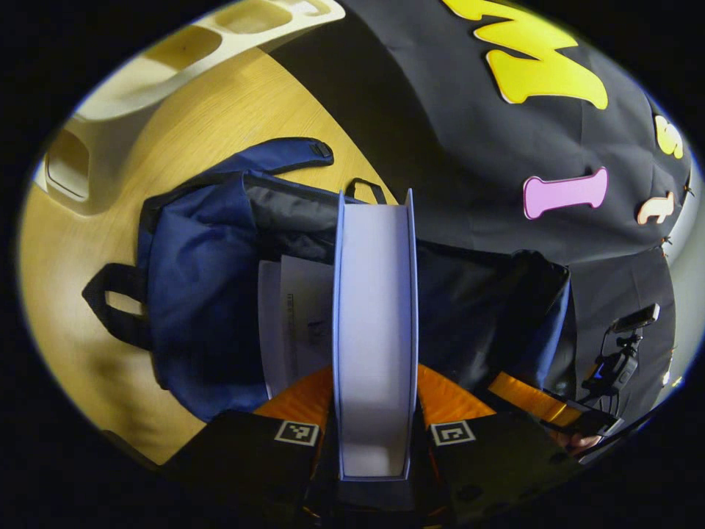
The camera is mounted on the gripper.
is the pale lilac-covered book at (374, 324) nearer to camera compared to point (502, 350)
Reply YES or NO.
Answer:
YES.
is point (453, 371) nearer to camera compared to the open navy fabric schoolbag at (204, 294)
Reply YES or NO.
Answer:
NO.
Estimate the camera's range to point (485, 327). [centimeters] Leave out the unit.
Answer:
17.7
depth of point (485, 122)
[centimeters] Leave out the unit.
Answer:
30.5
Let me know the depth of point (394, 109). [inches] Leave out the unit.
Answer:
12.9
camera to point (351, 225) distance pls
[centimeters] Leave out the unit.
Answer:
12.0
